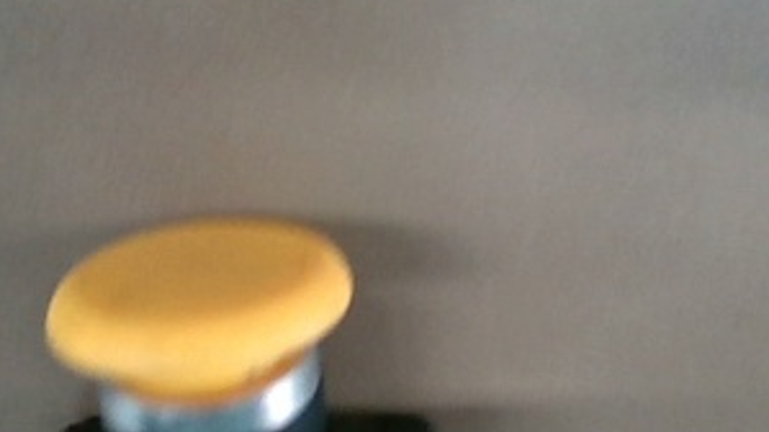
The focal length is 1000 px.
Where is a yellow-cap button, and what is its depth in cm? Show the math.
Location: (196, 309)
Opposite edges: (50, 311), (343, 311)
Apparent span = 343 - 50 = 293 px
Actual span ≈ 3.7 cm
Depth = focal length * actual span / apparent span = 1000 * 3.7 / 293 = 12.6 cm
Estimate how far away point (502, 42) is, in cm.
13.9
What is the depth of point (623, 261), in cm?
14.6
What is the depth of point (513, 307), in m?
0.148
